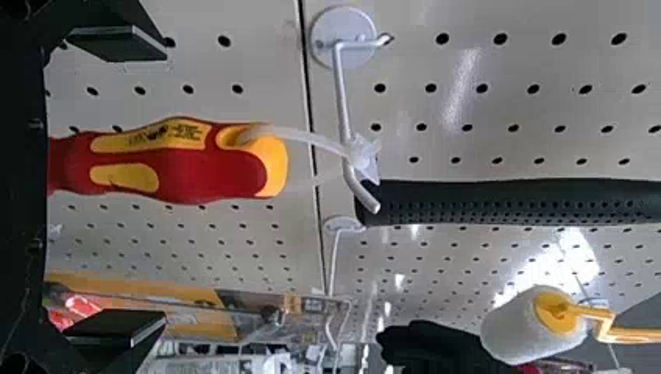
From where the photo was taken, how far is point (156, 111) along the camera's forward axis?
0.690 ft

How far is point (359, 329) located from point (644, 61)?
48.4 cm

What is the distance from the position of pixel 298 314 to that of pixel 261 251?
123mm

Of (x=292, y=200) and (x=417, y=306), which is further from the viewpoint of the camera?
(x=417, y=306)

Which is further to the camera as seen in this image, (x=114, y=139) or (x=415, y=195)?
(x=415, y=195)

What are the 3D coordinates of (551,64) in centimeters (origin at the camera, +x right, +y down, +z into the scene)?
(11.8, -6.5, 17.9)

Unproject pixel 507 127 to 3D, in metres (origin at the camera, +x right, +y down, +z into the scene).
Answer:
(0.112, -0.037, 0.213)

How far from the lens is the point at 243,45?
176 millimetres

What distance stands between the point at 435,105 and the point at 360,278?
0.247 metres

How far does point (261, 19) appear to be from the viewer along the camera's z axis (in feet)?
0.543

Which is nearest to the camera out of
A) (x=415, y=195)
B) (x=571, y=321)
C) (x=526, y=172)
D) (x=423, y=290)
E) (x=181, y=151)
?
(x=181, y=151)

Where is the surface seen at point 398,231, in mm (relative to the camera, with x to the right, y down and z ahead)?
(62, 42, 311)

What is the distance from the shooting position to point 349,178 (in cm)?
11.6

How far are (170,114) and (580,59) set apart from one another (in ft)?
0.777

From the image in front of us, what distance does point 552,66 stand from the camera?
18.0 cm

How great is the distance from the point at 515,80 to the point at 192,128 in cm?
17.1

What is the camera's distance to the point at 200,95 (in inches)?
7.91

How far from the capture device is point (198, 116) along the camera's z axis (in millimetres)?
213

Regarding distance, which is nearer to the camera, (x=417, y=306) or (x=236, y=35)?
(x=236, y=35)

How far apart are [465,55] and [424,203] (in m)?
0.088

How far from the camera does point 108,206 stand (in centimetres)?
29.0

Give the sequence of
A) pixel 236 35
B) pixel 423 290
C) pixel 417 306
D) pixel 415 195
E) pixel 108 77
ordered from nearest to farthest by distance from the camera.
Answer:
pixel 415 195
pixel 236 35
pixel 108 77
pixel 423 290
pixel 417 306

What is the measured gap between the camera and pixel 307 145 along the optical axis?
0.231 metres
